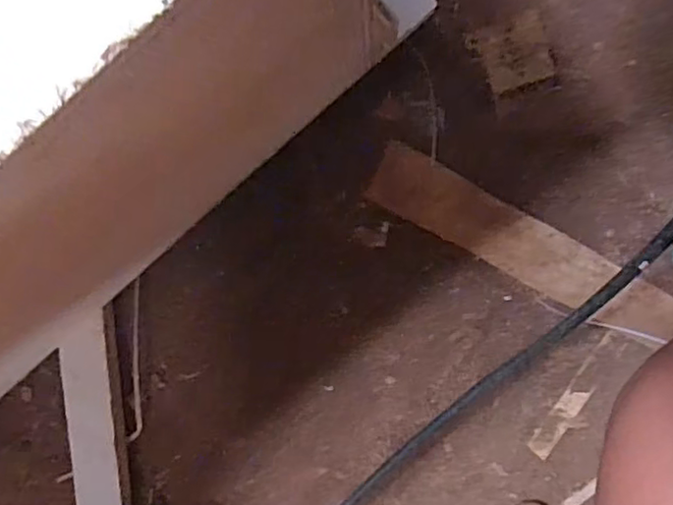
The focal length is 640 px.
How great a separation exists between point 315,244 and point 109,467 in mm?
223

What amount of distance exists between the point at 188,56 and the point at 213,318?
0.186 m

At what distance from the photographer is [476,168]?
45.5cm

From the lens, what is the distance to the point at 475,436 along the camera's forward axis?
0.487m

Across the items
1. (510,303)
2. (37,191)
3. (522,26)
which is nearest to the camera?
(37,191)

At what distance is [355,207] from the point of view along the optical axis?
46.5 cm

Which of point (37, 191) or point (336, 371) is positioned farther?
point (336, 371)

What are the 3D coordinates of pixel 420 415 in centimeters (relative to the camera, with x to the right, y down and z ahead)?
(6.4, 12.4, 48.0)

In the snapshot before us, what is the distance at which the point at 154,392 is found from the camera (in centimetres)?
48.0

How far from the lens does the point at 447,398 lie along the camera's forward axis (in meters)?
0.478

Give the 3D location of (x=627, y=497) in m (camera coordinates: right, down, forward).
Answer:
(0.098, 0.083, 0.206)

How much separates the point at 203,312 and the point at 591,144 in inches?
11.94

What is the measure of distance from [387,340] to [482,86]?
0.192 m

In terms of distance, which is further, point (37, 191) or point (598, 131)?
point (598, 131)

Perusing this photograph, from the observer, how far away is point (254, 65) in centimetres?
41.0

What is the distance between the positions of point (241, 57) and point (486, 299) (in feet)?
0.778

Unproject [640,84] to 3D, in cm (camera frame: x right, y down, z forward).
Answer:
(20.4, -11.3, 42.9)

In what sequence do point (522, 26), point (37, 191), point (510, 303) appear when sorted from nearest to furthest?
point (37, 191), point (522, 26), point (510, 303)

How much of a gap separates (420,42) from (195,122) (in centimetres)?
15.6

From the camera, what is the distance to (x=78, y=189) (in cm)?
39.7

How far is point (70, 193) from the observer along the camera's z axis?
0.395 metres

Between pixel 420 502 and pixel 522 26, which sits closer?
pixel 522 26

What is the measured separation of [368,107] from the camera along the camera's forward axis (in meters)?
0.449
